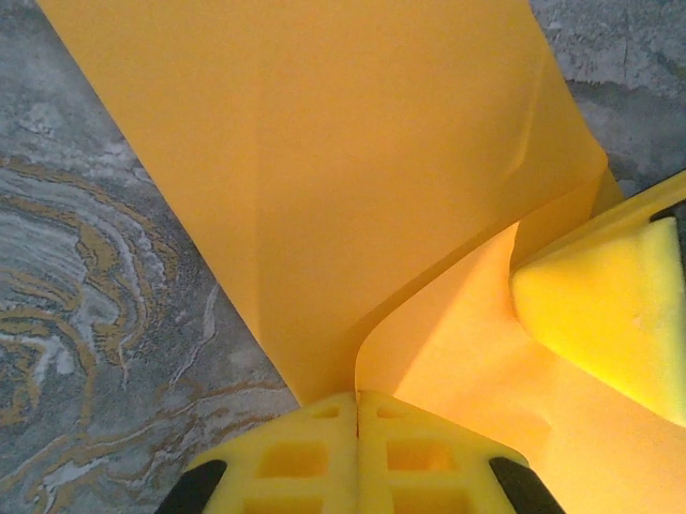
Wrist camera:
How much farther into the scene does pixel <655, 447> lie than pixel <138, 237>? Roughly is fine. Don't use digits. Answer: Twenty-five millimetres.
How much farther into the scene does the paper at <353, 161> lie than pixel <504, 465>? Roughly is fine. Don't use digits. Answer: Thirty-three millimetres.
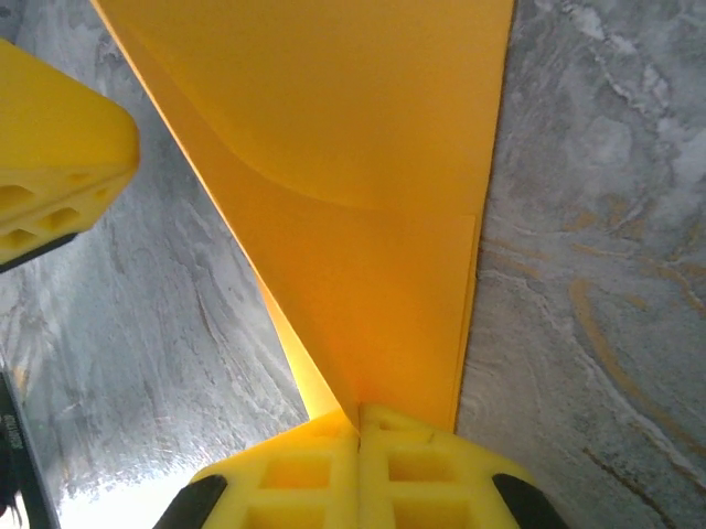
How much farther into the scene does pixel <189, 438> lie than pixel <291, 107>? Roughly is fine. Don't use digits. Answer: Forty-one millimetres.
